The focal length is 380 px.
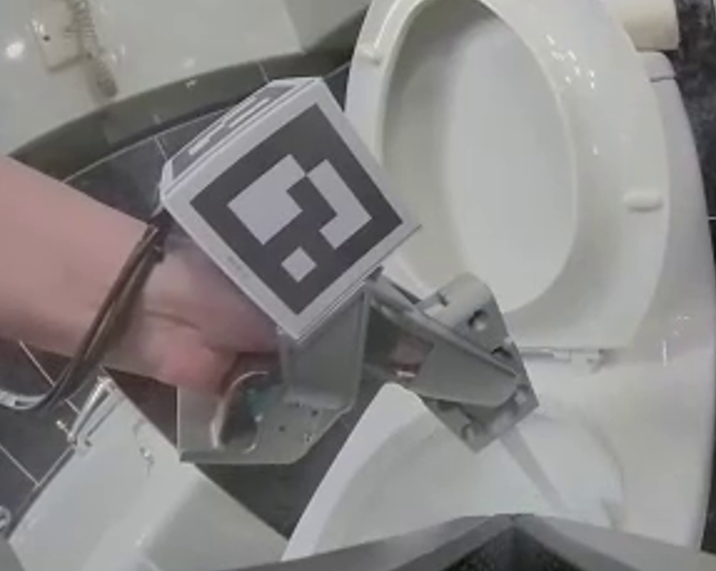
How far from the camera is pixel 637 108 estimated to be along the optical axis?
0.722 ft

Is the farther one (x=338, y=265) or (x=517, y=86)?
(x=517, y=86)

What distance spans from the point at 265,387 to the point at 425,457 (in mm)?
330

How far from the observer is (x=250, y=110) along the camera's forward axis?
14.3cm

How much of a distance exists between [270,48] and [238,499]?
2.525 feet

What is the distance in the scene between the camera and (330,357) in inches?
5.85

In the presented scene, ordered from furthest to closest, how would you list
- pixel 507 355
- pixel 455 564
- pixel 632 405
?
pixel 632 405, pixel 507 355, pixel 455 564

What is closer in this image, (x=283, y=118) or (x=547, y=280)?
(x=283, y=118)

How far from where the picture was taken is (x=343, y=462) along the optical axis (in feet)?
1.428

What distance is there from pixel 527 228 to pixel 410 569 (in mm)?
346

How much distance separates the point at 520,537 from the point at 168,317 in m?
0.158

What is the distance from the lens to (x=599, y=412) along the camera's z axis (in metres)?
0.288

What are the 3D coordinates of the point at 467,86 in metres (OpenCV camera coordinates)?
(0.099, -0.210, 0.361)

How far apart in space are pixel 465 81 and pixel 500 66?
4.6 centimetres

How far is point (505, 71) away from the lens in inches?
12.51

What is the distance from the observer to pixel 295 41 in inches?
28.43

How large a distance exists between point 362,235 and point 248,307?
0.059m

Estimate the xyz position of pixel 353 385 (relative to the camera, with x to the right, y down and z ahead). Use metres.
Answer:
(-0.003, 0.040, 0.154)

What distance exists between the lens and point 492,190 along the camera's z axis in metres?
0.377

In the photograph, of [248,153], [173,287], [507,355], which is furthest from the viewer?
[507,355]

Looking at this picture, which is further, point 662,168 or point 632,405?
point 632,405

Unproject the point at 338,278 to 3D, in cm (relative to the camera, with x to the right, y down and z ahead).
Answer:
(-0.7, -0.3, 13.9)

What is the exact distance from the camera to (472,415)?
0.706 feet
